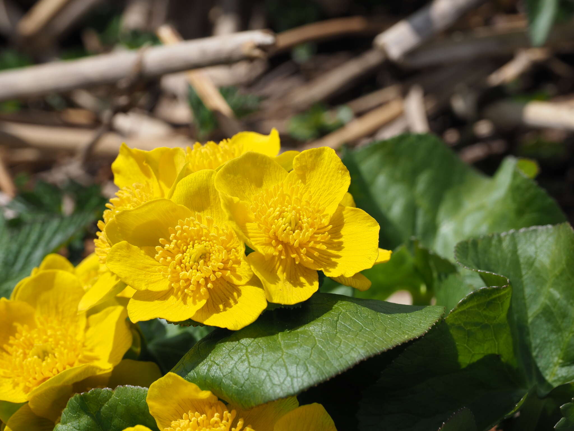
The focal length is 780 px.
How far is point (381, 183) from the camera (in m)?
0.289
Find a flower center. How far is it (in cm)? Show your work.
Pixel: (197, 255)
Opposite edges: (170, 281), (228, 227)
Size in pixels = √((228 − 170)² + (281 − 227)²) = 79 px
Actual size ≈ 2.0 cm
Distance from the camera = focal length × actual size ÷ size in pixels = 780 × 2.0 ÷ 79 = 19.7 cm
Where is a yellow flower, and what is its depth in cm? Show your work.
Pixel: (296, 220)
Opposite edges: (233, 160), (352, 276)
Size in pixels = √((352 − 233)² + (276 − 160)²) = 166 px
Actual size ≈ 4.1 cm
Distance from the camera = focal length × actual size ÷ size in pixels = 780 × 4.1 ÷ 166 = 19.3 cm
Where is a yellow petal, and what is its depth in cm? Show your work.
Pixel: (146, 222)
Opposite edges: (106, 235), (188, 210)
Size in pixels = √((188 − 106)² + (235 − 210)²) = 86 px
Actual size ≈ 2.1 cm
Distance from the camera = focal length × actual size ÷ size in pixels = 780 × 2.1 ÷ 86 = 19.0 cm
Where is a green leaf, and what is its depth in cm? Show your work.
Pixel: (301, 346)
Opposite edges: (174, 372), (441, 307)
Size in pixels = √((441 − 174)² + (372 − 307)²) = 275 px
Actual size ≈ 6.6 cm
Distance from the camera = focal length × actual size ÷ size in pixels = 780 × 6.6 ÷ 275 = 18.7 cm
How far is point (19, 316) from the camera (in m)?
0.218
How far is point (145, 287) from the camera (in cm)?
19.2
